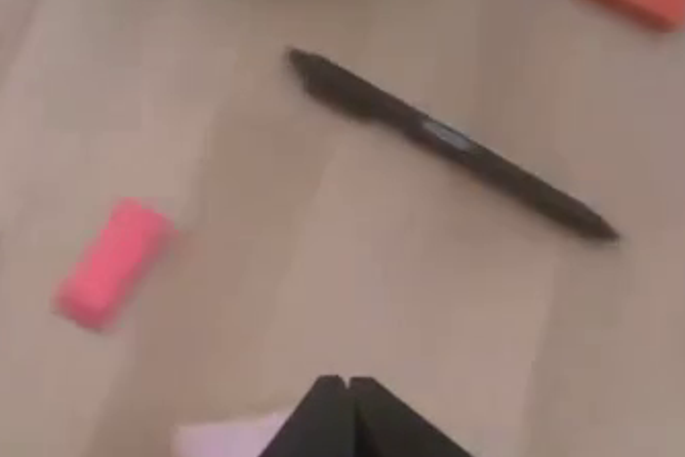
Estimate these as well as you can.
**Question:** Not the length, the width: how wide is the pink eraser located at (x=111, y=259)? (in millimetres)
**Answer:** 23 mm

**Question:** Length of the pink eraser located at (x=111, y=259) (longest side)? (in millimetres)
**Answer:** 51 mm

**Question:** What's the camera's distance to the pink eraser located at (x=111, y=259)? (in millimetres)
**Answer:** 244 mm

